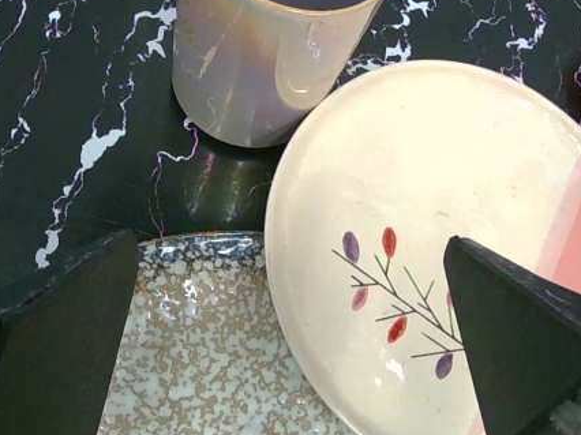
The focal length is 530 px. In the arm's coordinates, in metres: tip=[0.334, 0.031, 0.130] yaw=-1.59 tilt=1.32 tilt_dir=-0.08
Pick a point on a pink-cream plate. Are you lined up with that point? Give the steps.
Pink-cream plate: at (427, 152)
Where the gripper would land if it went straight down: (234, 321)
Error right in the picture ~ 0.098 m
Error up in the picture ~ 0.094 m
Picture right, in the arm's axes = (cos(yaw), sin(yaw)) = (cos(-1.59), sin(-1.59)) = (-0.019, -1.000)
Picture up, in the arm's axes = (-sin(yaw), cos(yaw)) = (1.000, -0.019)
Move = error right * picture right + error up * picture up = 0.098 * (-0.019, -1.000) + 0.094 * (1.000, -0.019) = (0.092, -0.100) m
Target = tip + move = (0.334, 0.031) + (0.092, -0.100) = (0.426, -0.069) m
Distance to move = sqrt(0.092**2 + (-0.100)**2) = 0.136 m
Lined up (within 0.02 m)? 0.136 >= 0.02, so no
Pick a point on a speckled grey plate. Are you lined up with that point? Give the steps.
Speckled grey plate: at (214, 417)
Where the gripper would land if it went straight down: (234, 321)
Error right in the picture ~ -0.005 m
Error up in the picture ~ -0.042 m
Picture right, in the arm's axes = (cos(yaw), sin(yaw)) = (cos(-1.59), sin(-1.59)) = (-0.019, -1.000)
Picture up, in the arm's axes = (-sin(yaw), cos(yaw)) = (1.000, -0.019)
Move = error right * picture right + error up * picture up = -0.005 * (-0.019, -1.000) + (-0.042) * (1.000, -0.019) = (-0.042, 0.006) m
Target = tip + move = (0.334, 0.031) + (-0.042, 0.006) = (0.292, 0.037) m
Distance to move = sqrt((-0.042)**2 + 0.006**2) = 0.042 m
Lined up (within 0.02 m)? 0.042 >= 0.02, so no
